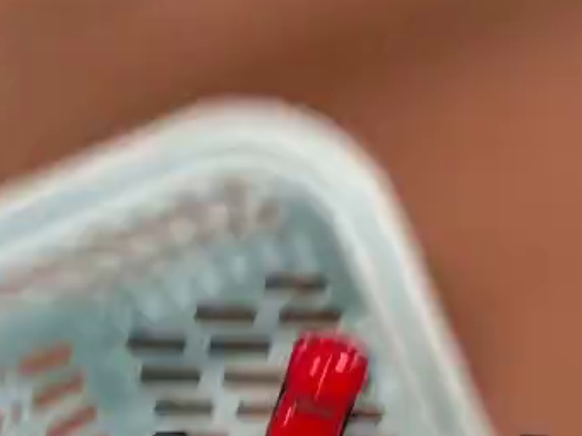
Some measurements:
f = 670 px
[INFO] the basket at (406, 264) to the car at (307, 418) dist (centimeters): 17.1
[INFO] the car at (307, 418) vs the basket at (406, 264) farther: car
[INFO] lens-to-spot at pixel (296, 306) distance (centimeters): 41.1
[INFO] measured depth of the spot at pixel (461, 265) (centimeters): 39.8
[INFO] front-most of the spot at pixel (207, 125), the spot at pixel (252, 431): spot at pixel (207, 125)
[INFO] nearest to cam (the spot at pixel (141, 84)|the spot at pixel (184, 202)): spot at pixel (184, 202)
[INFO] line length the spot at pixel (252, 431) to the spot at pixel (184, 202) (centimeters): 20.9
